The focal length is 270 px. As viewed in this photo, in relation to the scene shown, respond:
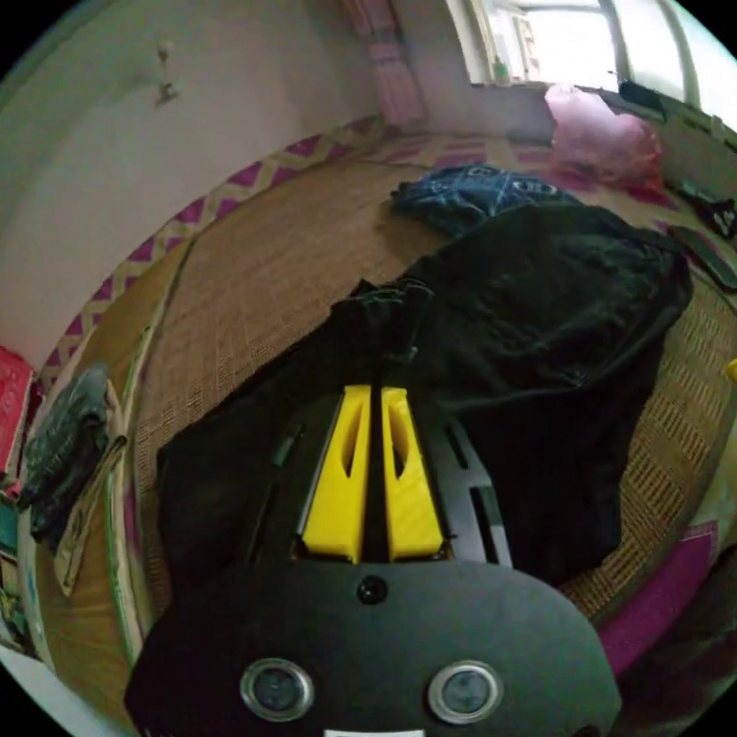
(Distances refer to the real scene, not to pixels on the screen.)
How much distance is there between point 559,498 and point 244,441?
32.8cm

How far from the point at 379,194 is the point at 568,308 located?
2.328 feet

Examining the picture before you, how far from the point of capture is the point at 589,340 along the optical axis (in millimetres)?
220

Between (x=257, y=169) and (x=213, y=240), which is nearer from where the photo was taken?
(x=213, y=240)

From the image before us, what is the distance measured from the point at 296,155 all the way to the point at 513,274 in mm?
1894

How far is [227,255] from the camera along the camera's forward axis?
848 millimetres

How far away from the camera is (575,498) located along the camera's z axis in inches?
6.24

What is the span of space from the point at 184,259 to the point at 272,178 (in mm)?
883

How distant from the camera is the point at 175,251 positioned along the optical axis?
53.37 inches

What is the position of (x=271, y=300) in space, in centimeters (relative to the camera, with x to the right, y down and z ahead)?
(-20.1, -14.3, 53.2)

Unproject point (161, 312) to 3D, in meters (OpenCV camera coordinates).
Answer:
(-0.719, -0.203, 0.768)

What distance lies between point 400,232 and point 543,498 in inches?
21.61

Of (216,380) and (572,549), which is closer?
(572,549)

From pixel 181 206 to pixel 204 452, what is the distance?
1.893 meters

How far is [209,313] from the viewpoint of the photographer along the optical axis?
605 millimetres

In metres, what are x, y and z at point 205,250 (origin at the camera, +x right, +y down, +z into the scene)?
(-0.733, -0.537, 1.031)

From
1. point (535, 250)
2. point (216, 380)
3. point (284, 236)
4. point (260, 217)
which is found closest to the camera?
point (535, 250)

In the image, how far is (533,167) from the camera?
0.649 metres

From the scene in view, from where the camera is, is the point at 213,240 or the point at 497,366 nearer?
the point at 497,366

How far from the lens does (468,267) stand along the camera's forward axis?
34.4 centimetres

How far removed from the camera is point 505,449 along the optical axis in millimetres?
208

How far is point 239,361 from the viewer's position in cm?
44.5

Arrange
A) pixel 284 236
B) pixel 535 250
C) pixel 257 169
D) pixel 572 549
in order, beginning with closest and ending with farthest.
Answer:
1. pixel 572 549
2. pixel 535 250
3. pixel 284 236
4. pixel 257 169
